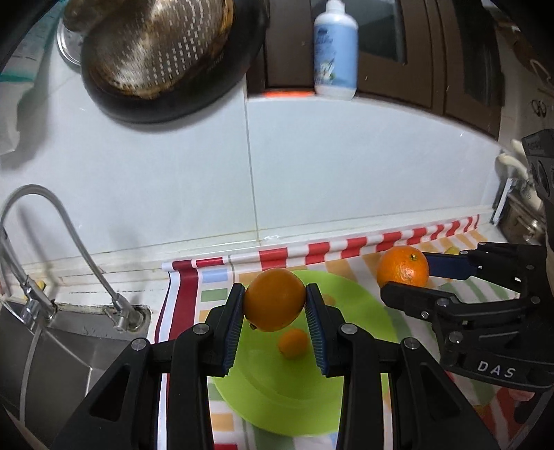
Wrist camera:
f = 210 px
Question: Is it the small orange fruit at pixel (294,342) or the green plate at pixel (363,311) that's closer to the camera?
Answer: Going with the small orange fruit.

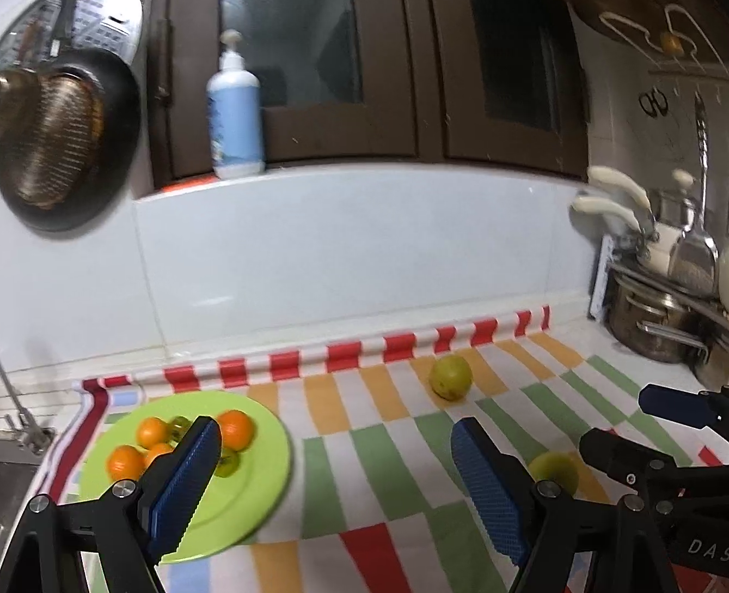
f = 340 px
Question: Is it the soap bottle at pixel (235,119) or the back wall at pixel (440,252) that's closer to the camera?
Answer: Going with the soap bottle.

